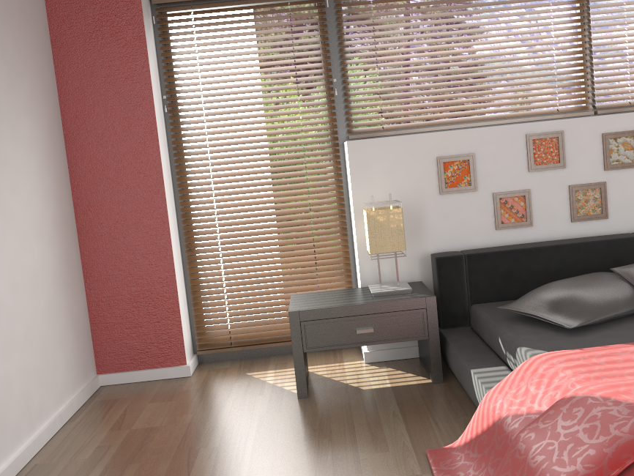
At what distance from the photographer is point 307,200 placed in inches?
149

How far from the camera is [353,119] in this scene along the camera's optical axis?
3663mm

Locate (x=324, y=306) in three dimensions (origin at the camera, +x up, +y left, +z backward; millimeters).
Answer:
(-325, -37, -3092)

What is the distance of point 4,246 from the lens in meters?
2.73

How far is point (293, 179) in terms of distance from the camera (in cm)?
372

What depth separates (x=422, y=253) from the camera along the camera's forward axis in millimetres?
3480

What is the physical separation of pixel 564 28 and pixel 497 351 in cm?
195

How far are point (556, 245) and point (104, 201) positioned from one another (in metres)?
2.40

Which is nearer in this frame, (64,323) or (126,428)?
(126,428)

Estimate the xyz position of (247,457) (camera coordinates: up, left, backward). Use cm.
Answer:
(-85, 27, -254)

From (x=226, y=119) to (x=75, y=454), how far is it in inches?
74.3

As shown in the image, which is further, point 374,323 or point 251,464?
point 374,323

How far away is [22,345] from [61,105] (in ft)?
4.42

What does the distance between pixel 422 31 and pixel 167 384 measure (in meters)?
2.42

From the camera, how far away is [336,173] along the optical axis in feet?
12.3

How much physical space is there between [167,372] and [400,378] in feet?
4.29

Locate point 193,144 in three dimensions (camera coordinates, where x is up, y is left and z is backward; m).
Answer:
(0.54, 0.71, -3.74)

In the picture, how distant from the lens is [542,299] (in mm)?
2806

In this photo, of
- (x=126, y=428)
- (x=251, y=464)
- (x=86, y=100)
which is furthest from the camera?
(x=86, y=100)

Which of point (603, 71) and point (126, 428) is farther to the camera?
point (603, 71)

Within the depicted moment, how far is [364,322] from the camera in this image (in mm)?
3075

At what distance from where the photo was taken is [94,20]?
3.43m

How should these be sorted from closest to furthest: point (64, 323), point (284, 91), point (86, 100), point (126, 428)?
1. point (126, 428)
2. point (64, 323)
3. point (86, 100)
4. point (284, 91)
